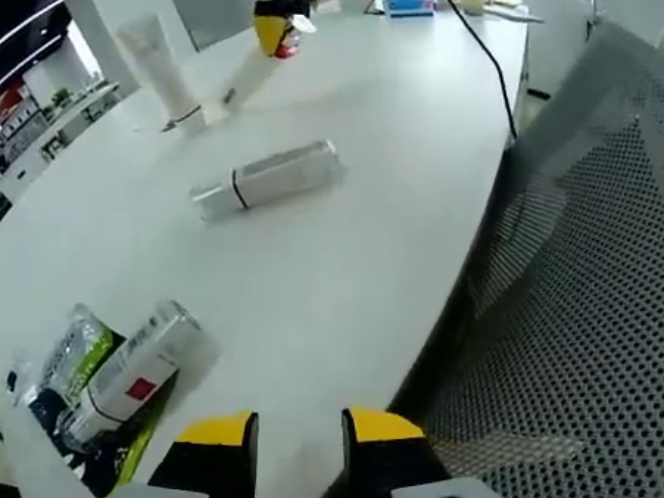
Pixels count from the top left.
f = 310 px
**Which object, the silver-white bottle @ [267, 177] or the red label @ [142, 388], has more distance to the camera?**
The silver-white bottle

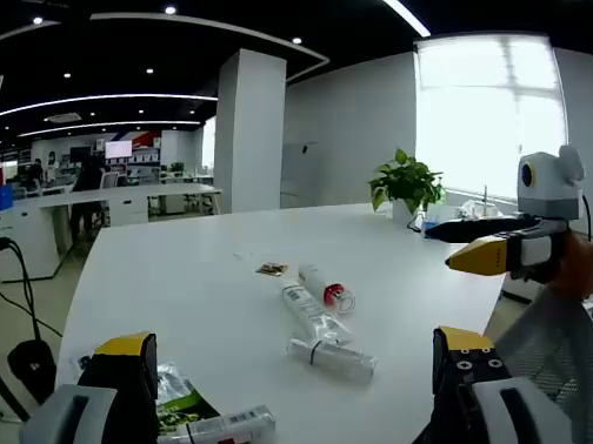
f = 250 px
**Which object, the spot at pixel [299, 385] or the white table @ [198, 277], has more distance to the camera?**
The white table @ [198, 277]

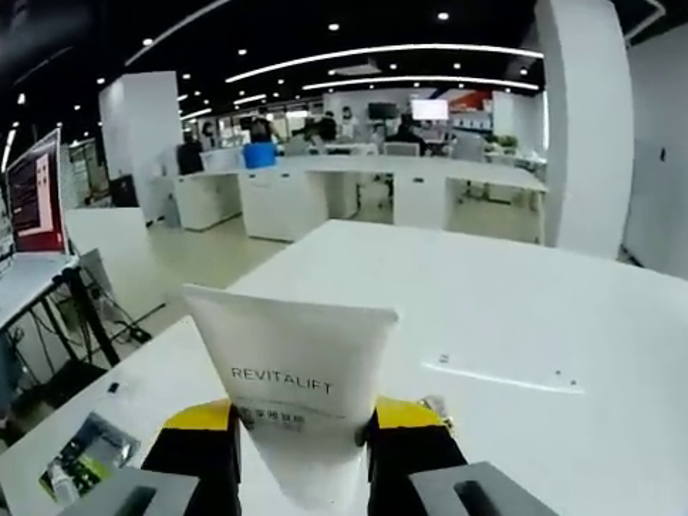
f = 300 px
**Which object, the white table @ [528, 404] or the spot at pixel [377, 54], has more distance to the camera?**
The spot at pixel [377, 54]

